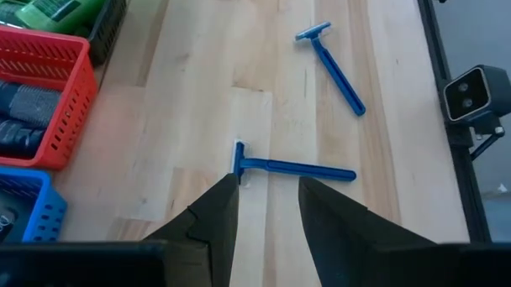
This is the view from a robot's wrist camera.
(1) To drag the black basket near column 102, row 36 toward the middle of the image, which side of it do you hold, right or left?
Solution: Right.
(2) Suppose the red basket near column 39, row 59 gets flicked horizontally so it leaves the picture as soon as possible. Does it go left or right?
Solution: Left.
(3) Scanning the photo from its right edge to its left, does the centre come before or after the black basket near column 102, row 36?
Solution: Before.
